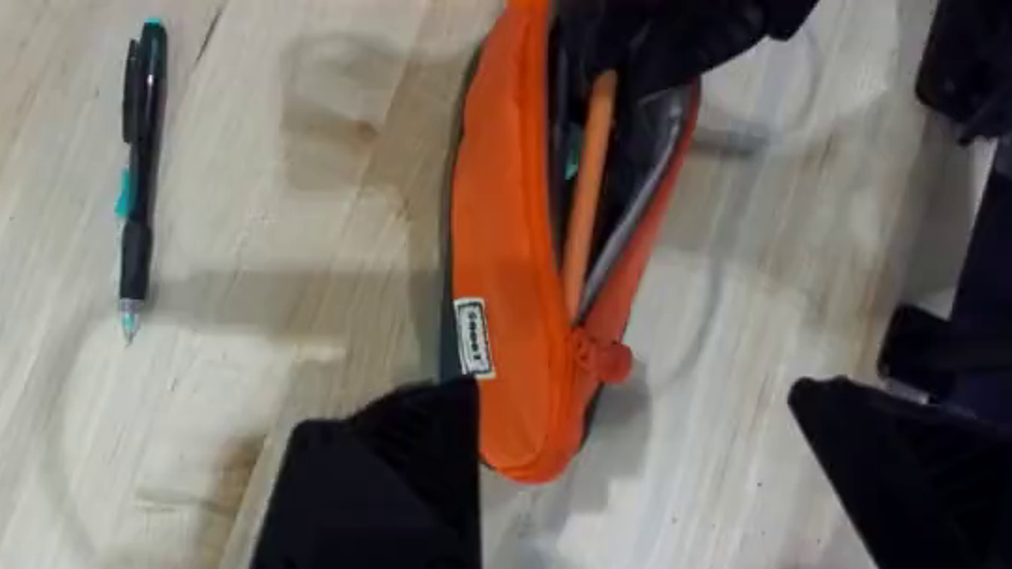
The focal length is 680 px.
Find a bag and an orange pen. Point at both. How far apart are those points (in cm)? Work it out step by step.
Bag: at (517, 319), depth ≈ 28.0 cm
Orange pen: at (586, 169), depth ≈ 26.8 cm
Difference in the image plane ≈ 6.4 cm
Depth difference = 28.0 − 26.8 = 1.2 cm
Straight-line distance = √(difference in the image plane² + depth difference²) = √(6.4² + 1.2²) = 6.5 cm
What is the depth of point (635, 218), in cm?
27.5
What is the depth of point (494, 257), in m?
0.285
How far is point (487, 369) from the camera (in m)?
0.305
